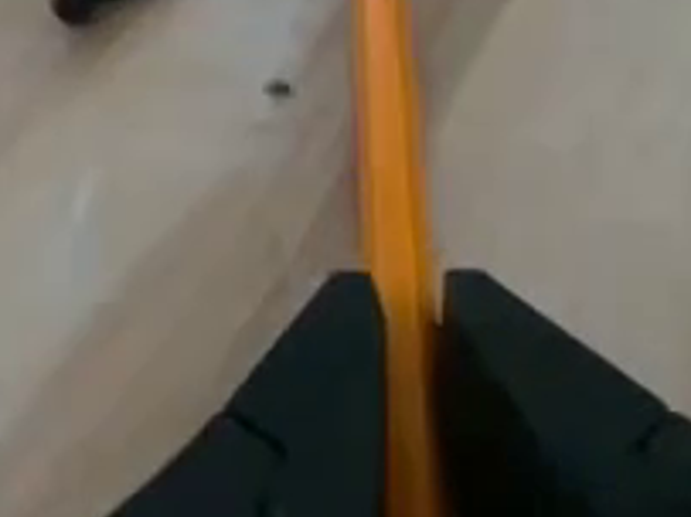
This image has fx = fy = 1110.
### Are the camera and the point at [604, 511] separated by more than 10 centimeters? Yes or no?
No

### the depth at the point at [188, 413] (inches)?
4.5 inches

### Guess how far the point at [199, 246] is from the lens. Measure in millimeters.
128 millimeters

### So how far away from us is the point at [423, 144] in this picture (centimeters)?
13.9 centimeters

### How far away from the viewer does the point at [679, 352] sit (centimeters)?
12.0 centimeters

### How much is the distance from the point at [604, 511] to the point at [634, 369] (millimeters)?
57 millimeters

